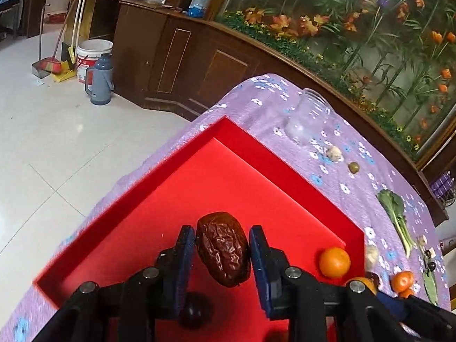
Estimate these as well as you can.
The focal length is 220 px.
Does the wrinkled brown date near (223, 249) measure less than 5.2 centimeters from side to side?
Yes.
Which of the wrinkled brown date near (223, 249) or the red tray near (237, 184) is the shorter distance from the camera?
wrinkled brown date
